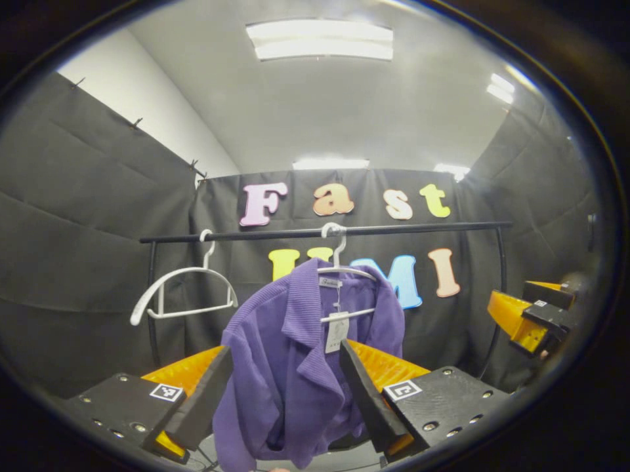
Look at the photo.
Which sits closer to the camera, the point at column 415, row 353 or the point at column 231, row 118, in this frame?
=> The point at column 415, row 353 sits closer.
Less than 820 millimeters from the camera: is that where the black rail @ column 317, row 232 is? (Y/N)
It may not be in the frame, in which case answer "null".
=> Y
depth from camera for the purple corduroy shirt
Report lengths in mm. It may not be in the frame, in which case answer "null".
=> Around 254 millimeters.
